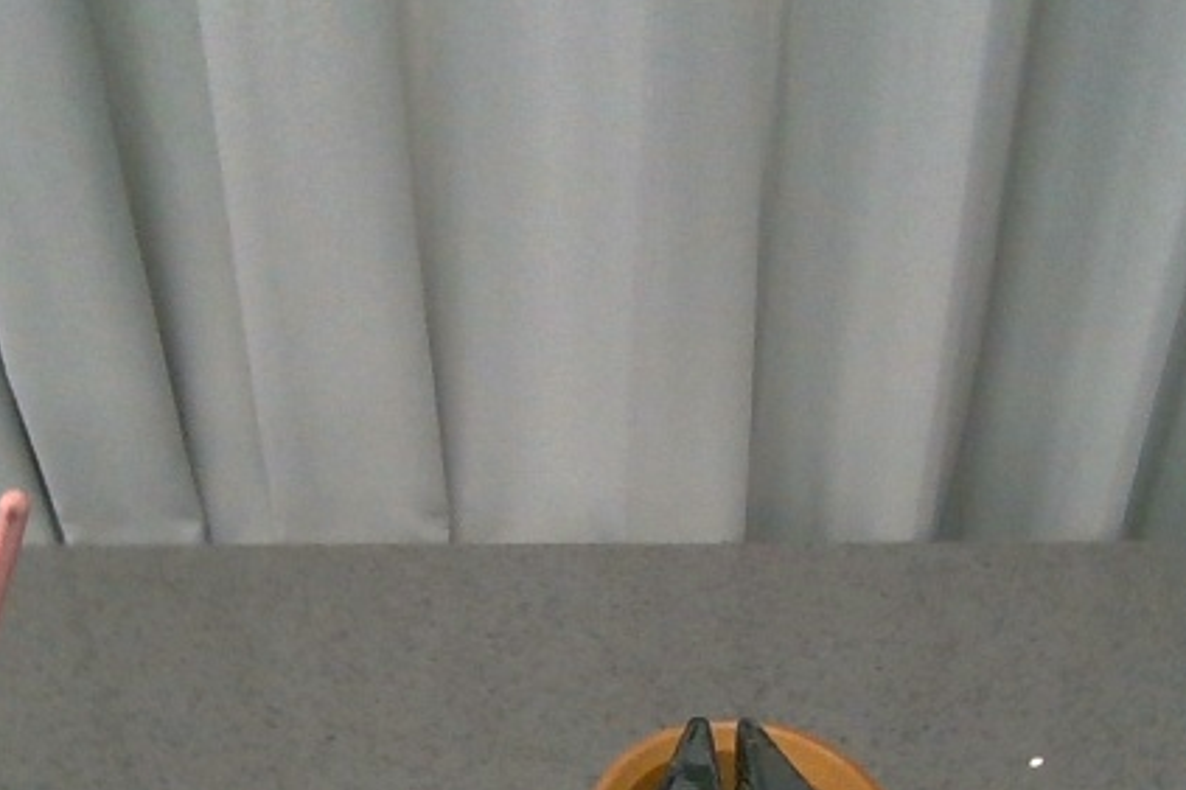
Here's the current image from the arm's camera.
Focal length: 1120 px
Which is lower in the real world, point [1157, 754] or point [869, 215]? point [1157, 754]
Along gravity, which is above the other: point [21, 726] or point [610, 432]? point [610, 432]
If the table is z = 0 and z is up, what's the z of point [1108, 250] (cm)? 16.4 cm
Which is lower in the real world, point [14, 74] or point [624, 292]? point [624, 292]
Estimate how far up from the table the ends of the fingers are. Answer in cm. 28.1 cm
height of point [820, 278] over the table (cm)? 14.4 cm
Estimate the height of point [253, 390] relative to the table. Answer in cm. 10.1 cm
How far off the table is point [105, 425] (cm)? 8.1 cm
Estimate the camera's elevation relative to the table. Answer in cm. 35.2 cm
